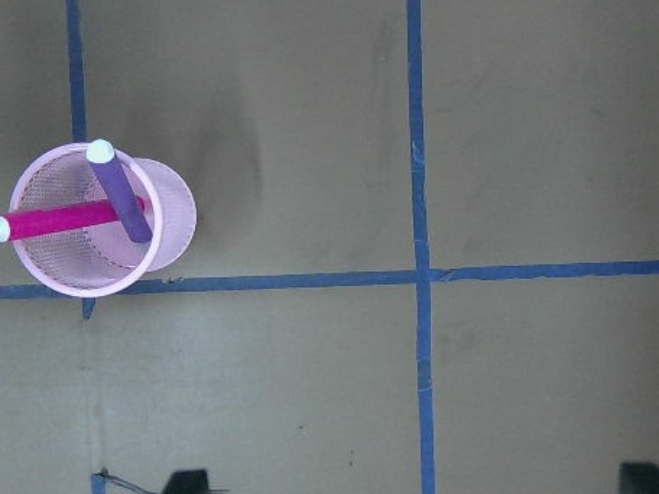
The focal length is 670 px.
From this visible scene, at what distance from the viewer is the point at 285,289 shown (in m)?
0.49

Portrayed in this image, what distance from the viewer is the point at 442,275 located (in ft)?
1.60

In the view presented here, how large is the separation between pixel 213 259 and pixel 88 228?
3.62 inches

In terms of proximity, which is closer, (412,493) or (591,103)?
(591,103)

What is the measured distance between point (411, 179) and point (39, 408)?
32.2 centimetres

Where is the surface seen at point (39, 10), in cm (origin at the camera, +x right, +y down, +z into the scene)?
(-20.6, -16.9, 48.4)

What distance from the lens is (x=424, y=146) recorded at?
479mm

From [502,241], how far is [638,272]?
0.337 ft

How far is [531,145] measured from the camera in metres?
0.48

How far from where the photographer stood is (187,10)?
479 mm

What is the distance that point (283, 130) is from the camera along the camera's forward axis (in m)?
0.48

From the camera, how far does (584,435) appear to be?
0.49 meters

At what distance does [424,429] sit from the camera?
0.50 meters

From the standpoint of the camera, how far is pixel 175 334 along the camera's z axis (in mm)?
500

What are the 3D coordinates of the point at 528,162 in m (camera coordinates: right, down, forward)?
(0.144, -0.061, 0.477)

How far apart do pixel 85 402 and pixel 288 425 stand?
0.495 feet

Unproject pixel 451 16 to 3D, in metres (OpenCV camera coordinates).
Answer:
(0.087, -0.165, 0.470)

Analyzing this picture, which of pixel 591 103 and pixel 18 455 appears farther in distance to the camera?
pixel 18 455

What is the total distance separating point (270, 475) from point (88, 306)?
0.603 feet

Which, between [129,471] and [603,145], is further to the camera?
[129,471]

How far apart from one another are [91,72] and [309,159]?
0.550 ft
